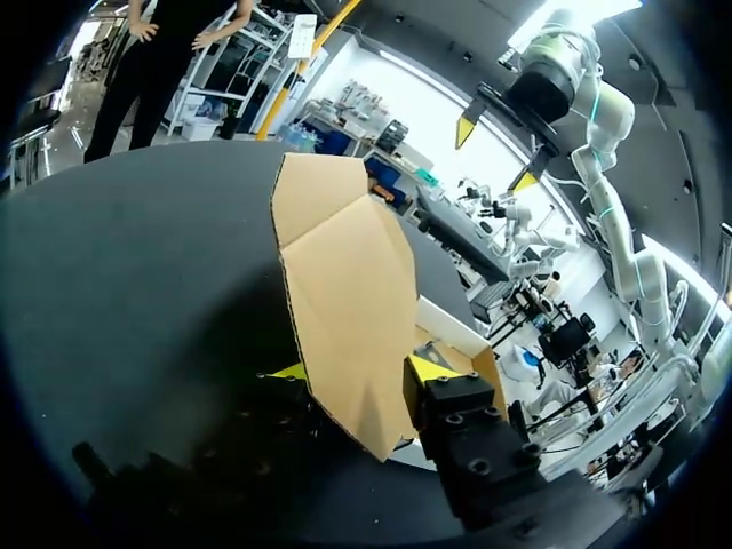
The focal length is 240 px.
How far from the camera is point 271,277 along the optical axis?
0.745ft

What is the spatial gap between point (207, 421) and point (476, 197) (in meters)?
2.306

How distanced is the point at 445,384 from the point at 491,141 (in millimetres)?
5314

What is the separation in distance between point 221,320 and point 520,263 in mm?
2104

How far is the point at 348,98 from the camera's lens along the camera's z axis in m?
4.032

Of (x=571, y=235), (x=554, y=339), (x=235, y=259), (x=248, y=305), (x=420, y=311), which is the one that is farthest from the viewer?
(x=554, y=339)

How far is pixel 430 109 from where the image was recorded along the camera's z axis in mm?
3911

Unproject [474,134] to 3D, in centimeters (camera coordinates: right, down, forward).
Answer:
(212.8, -269.3, 397.6)

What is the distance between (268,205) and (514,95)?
14.59 inches

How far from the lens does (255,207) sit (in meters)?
0.302

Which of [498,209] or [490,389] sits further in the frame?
[498,209]

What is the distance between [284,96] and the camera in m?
0.754

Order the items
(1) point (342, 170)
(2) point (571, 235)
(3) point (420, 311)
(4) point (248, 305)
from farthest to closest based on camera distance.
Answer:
1. (2) point (571, 235)
2. (3) point (420, 311)
3. (4) point (248, 305)
4. (1) point (342, 170)

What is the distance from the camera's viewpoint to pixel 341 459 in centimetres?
12.8

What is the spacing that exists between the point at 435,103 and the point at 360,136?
170.2 centimetres

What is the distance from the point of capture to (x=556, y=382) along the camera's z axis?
1674 millimetres

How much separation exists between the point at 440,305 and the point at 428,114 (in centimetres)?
483.9

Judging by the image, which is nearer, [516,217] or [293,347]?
[293,347]

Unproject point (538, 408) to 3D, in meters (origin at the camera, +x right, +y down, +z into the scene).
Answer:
(1.742, 1.441, 1.697)

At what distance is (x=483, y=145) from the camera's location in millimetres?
4036

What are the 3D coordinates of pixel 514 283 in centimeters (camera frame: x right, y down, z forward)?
(125.7, 12.6, 180.8)

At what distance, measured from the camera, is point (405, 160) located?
432.6cm
